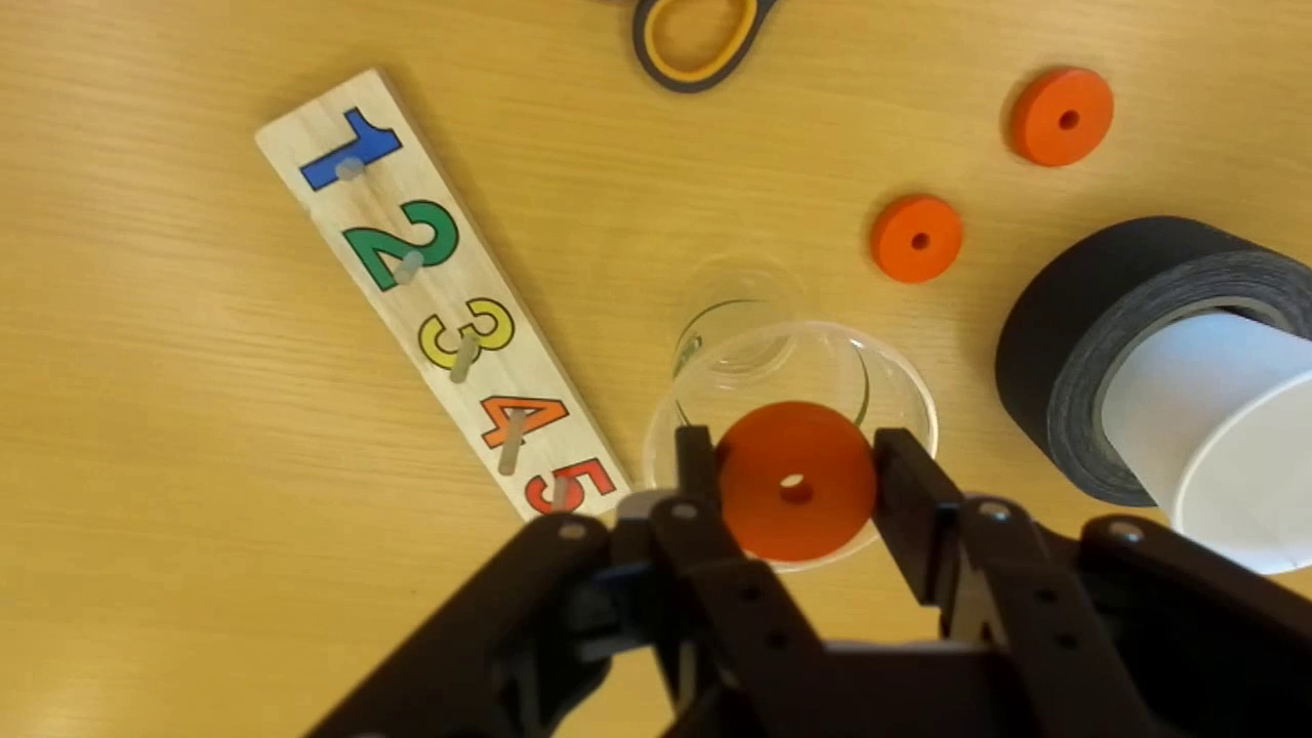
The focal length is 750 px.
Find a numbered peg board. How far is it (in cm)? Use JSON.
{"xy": [441, 296], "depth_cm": 30.8}
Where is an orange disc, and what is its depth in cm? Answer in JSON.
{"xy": [795, 511], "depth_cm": 16.6}
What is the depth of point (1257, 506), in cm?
26.6
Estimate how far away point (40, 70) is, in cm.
27.1
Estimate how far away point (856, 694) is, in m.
0.079
